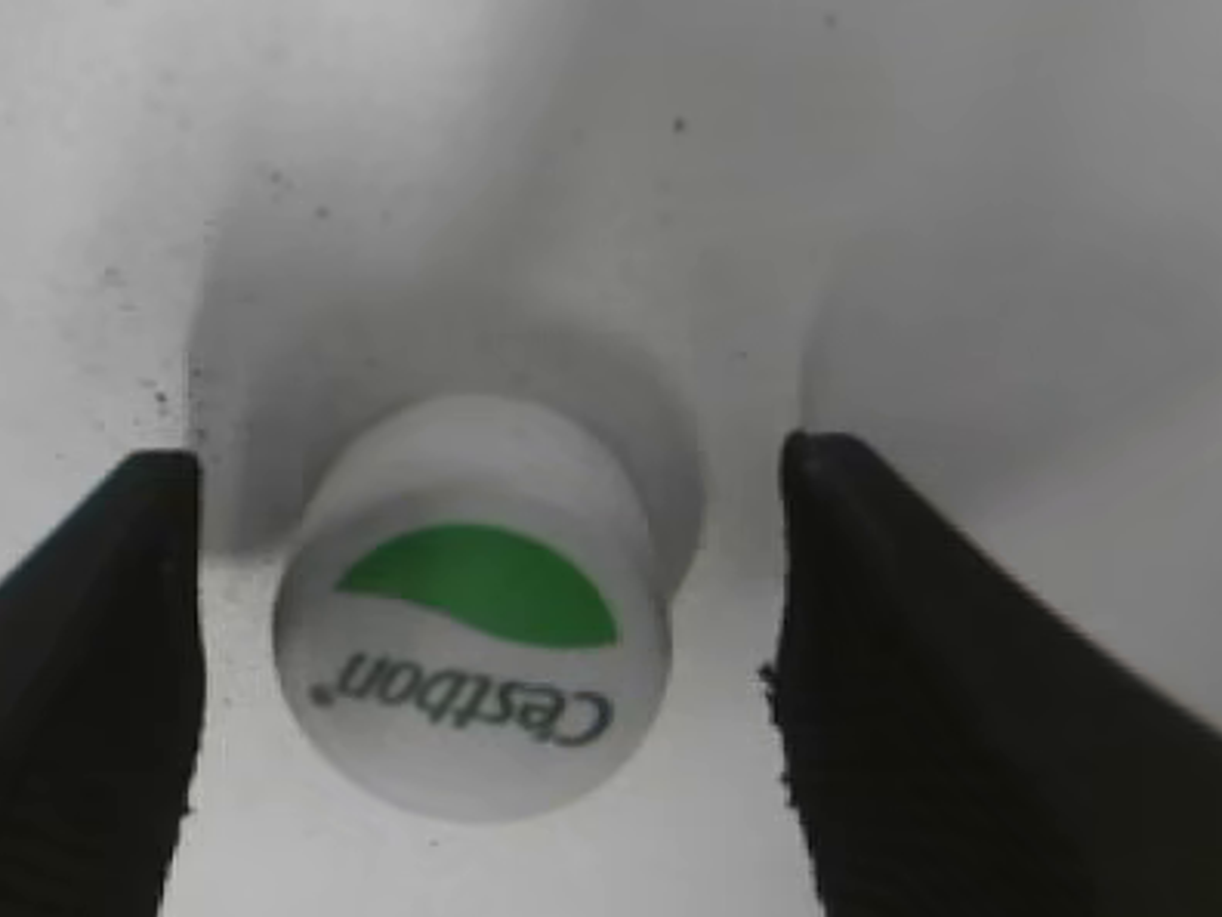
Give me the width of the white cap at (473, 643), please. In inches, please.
about 1.2 inches

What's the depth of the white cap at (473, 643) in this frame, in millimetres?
about 114 millimetres

